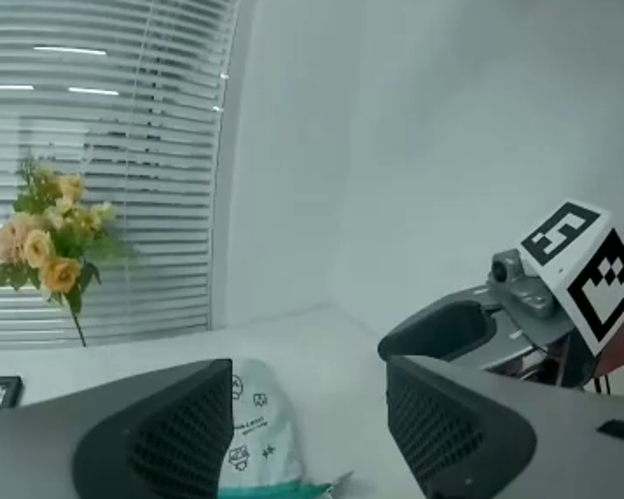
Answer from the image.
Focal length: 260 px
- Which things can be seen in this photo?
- Flowers, window blinds, a pale green pouch, gripper fingers, another gripper-like device, a marker cube, and a white table and walls.
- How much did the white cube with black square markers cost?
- Can't tell from the photo.
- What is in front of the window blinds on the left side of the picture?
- It is a bunch of yellow and peach flowers with green leaves.
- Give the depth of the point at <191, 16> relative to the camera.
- Close to 35.4 centimetres.
